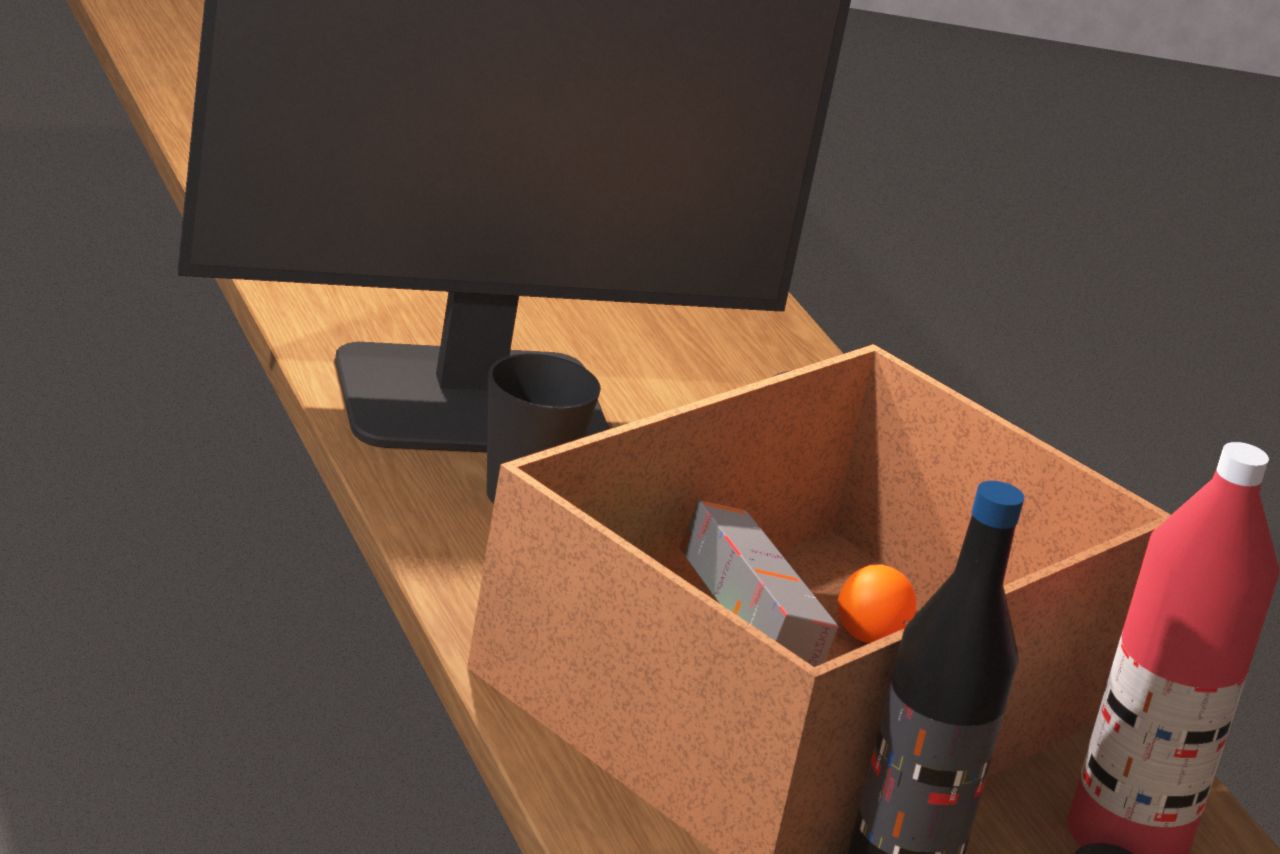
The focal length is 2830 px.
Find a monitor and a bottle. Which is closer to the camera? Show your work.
Monitor: at (503, 168), depth ≈ 228.5 cm
Bottle: at (1180, 666), depth ≈ 187.9 cm
Comparison: 187.9 < 228.5
Closer: bottle
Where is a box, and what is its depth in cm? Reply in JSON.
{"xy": [756, 580], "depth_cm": 198.7}
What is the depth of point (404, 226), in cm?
229.3
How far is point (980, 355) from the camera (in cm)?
425.6
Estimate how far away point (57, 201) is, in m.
4.188
